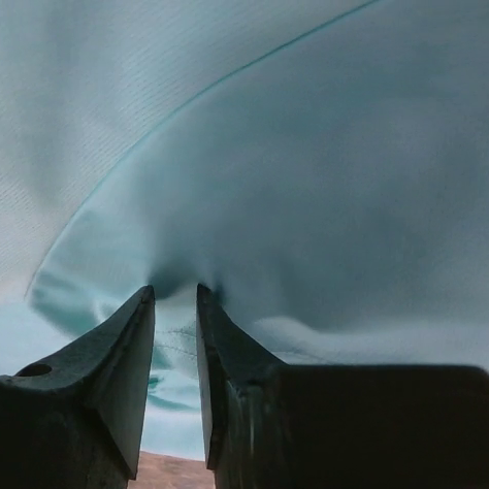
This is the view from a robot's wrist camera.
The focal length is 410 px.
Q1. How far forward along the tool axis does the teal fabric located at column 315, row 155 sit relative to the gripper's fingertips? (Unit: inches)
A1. 0.3 in

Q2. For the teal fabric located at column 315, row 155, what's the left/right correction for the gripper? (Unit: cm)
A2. 3.9 cm right

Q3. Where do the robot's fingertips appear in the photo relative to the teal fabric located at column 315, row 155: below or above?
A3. below

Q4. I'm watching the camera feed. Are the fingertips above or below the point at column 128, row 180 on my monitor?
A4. below

